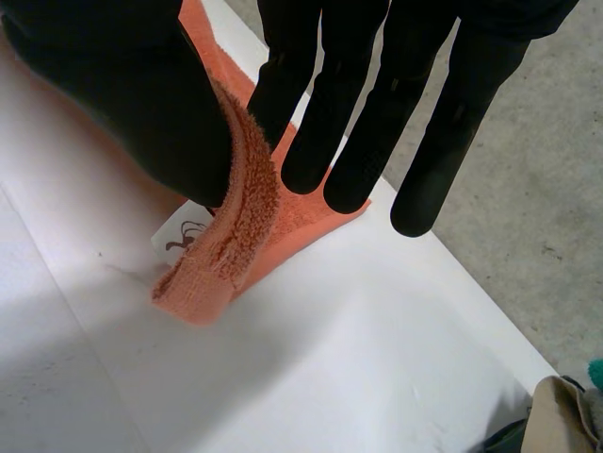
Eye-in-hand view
1. Guess how far the point at (x=258, y=117) is from the lens. In centimeters, please. No need to be exact. Don't use digits.
Thirteen centimetres
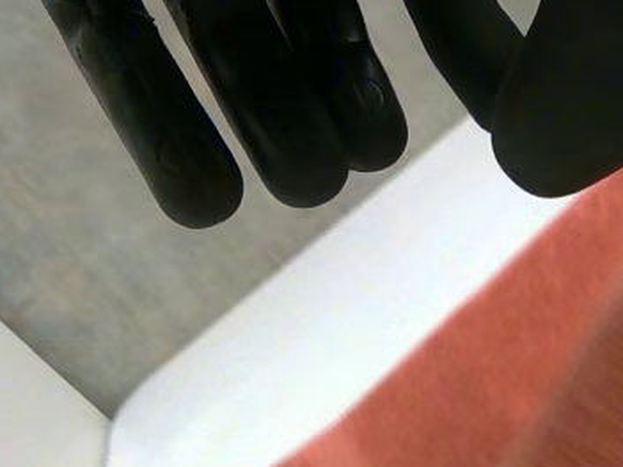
2. Guess how far the point at (x=119, y=425) is from the lens. In centimeters, please. No need to be exact. Don't use digits.
Sixty-nine centimetres
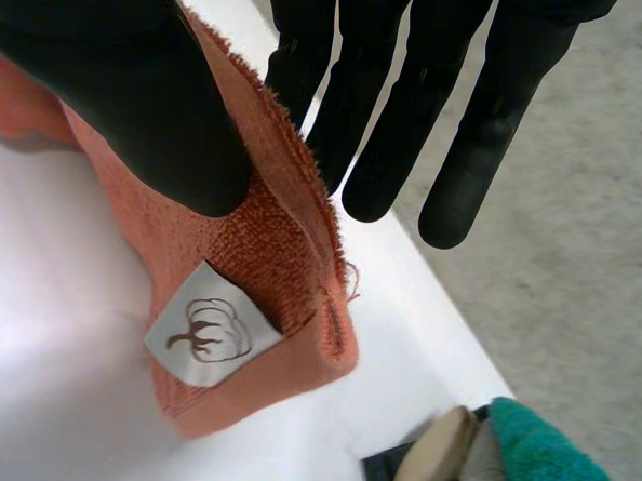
3. Guess how far the point at (x=477, y=436) is from the lens. In centimeters, please. No need to be exact. Don't use digits.
Thirty-eight centimetres
